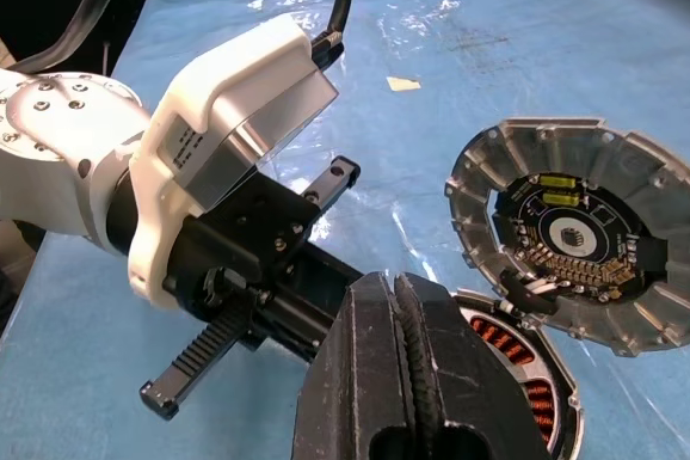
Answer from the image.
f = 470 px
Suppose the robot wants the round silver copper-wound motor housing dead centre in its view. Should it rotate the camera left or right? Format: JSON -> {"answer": "right"}
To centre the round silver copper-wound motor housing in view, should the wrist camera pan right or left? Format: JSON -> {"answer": "right"}
